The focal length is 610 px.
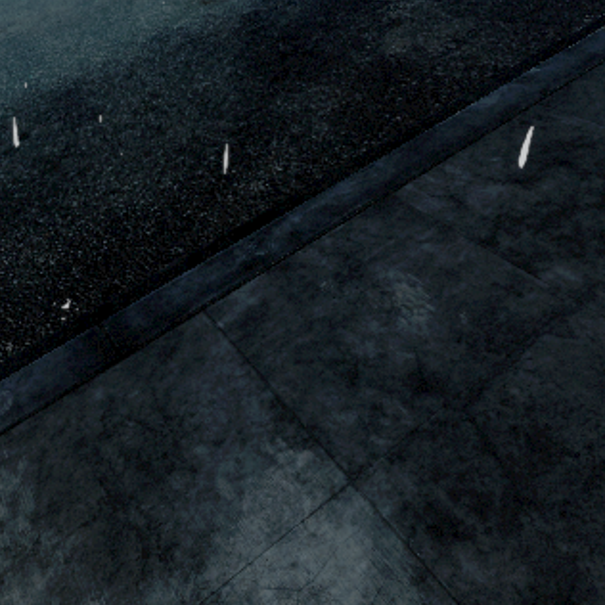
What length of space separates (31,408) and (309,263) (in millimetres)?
1627

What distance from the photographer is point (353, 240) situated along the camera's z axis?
3.58 meters

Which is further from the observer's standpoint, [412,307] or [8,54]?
[8,54]

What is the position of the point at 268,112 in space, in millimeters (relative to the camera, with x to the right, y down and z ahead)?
(-310, -1742, 5336)

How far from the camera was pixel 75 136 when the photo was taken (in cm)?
563

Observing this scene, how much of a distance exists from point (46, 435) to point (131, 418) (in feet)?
1.36

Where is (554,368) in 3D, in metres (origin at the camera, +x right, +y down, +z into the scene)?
(1.07, 0.25, 2.82)

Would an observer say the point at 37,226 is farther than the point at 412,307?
Yes

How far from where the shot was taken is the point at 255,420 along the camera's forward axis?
2862 millimetres

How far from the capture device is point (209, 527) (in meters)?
2.57

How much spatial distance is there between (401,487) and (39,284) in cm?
286

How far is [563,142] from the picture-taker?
3890 millimetres

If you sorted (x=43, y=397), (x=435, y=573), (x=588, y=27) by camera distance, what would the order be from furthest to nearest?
(x=588, y=27)
(x=43, y=397)
(x=435, y=573)

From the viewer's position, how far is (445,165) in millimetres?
3924

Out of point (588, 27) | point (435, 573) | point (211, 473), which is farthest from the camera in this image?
point (588, 27)

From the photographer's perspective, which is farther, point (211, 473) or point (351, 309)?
point (351, 309)

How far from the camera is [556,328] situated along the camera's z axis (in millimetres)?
2953

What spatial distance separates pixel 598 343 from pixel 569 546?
917mm

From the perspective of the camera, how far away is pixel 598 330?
9.56 feet

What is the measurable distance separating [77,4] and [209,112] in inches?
201

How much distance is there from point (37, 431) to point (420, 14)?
557 centimetres

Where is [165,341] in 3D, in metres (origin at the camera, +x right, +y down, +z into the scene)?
(-0.73, 0.19, 3.26)

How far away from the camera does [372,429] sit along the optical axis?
275 centimetres
